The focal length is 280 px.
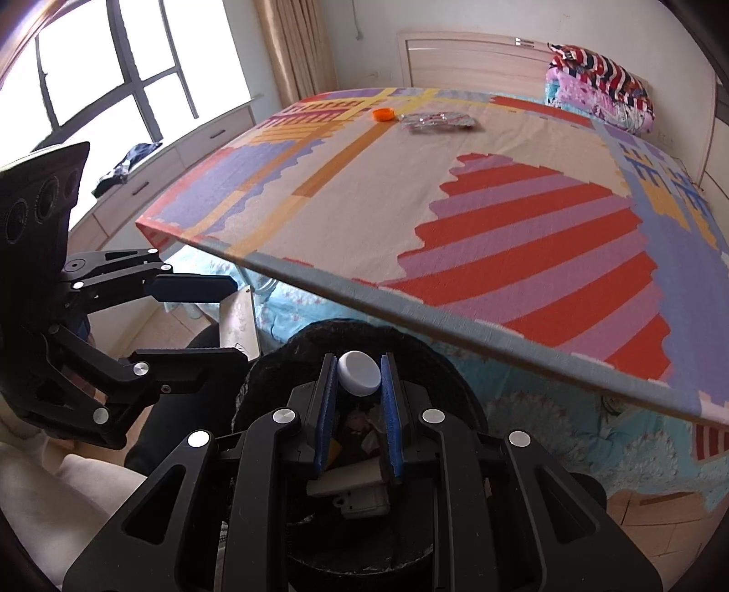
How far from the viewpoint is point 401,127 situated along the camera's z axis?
0.292 meters

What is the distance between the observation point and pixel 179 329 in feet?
3.697

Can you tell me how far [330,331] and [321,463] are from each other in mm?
196

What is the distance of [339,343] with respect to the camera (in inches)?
10.26

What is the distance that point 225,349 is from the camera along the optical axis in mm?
110

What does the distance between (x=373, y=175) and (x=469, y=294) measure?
0.477 feet

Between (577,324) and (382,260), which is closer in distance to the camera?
(577,324)

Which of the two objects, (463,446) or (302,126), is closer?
(463,446)

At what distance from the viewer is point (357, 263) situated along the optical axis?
161mm

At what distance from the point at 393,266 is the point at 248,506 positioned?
135 mm

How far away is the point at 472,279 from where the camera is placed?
0.463 feet

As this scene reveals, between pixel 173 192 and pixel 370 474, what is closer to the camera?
pixel 370 474

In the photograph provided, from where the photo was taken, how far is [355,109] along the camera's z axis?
1.240 ft

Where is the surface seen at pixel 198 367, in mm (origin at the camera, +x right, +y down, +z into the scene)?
(-70, 30, 101)

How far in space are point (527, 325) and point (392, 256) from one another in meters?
0.085

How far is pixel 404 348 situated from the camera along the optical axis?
24.8cm

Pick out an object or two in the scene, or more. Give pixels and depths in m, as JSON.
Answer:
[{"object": "white cap", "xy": [358, 373], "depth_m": 0.118}]

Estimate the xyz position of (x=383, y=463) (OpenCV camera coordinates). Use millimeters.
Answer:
(23, 199, 293)
